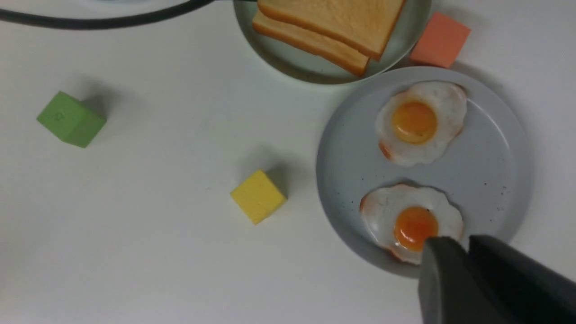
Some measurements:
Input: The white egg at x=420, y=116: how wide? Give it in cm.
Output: About 9.0cm, judging by the image.
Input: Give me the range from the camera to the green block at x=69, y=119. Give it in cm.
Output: 36.6cm from the camera.
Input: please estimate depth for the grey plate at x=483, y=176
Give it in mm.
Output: Close to 373mm.
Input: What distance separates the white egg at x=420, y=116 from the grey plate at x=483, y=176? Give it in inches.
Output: ~3.1in
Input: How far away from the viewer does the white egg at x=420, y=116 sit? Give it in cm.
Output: The camera is 37.3cm from the white egg at x=420, y=116.
